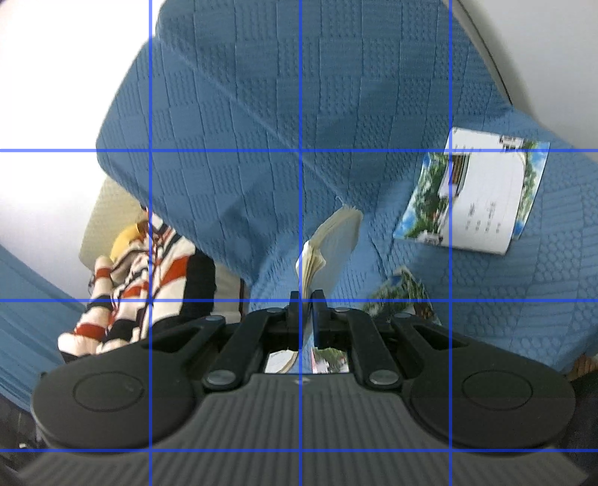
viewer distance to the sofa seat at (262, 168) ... 0.500m
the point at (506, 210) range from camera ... 0.290m
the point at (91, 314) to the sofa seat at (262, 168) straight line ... 1.373m
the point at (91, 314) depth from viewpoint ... 1.139m
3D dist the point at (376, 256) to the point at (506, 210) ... 0.221m
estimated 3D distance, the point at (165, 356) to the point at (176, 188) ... 0.549m
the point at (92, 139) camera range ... 1.335m
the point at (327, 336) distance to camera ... 0.090m
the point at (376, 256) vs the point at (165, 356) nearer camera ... the point at (165, 356)
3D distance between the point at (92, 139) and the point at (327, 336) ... 1.962m
